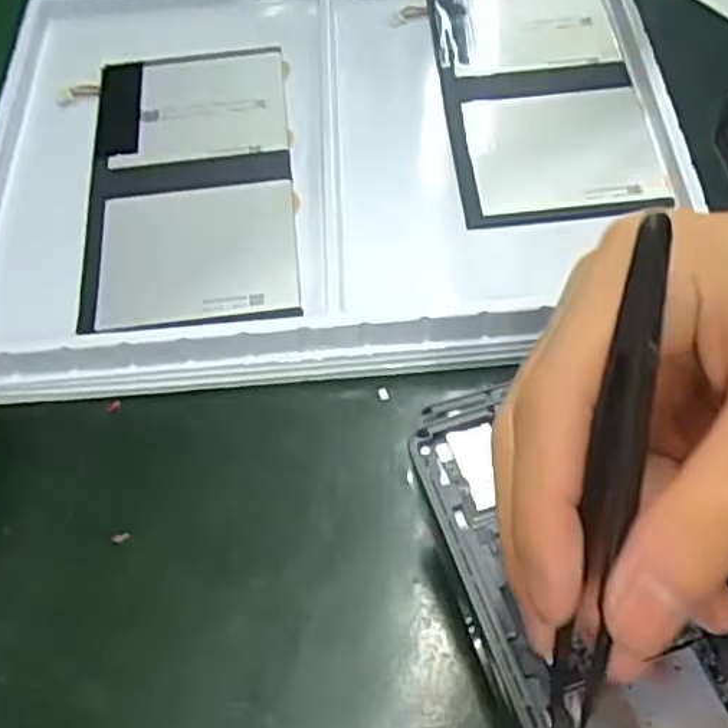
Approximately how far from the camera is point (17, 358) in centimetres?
33.0

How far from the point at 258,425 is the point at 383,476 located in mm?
57

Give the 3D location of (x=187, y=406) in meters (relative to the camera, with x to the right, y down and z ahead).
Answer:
(-0.074, 0.018, 0.340)

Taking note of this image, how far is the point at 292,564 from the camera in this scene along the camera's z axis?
29.8cm

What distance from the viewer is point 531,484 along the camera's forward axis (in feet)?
0.54

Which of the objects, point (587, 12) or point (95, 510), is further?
point (587, 12)

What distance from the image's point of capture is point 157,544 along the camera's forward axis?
0.31 metres

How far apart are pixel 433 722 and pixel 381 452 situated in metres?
0.10

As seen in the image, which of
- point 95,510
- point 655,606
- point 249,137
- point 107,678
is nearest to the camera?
point 655,606

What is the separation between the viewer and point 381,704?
266mm

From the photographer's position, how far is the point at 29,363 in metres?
0.33

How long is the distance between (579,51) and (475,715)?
0.32 metres

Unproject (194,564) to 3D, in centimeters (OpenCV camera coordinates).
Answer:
(-6.3, 7.6, 30.1)

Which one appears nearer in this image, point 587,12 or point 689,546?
point 689,546

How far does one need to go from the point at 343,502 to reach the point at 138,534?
0.08m

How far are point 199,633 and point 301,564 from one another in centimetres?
4.3

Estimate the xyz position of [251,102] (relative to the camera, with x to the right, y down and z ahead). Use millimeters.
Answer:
(-55, -128, 405)

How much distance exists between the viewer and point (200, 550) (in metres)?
0.30

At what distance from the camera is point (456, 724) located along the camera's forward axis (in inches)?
10.20

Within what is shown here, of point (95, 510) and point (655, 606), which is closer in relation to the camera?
point (655, 606)

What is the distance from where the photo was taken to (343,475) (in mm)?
318

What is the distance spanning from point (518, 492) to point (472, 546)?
0.257ft

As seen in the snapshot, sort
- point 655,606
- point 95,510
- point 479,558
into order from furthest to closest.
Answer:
point 95,510 → point 479,558 → point 655,606
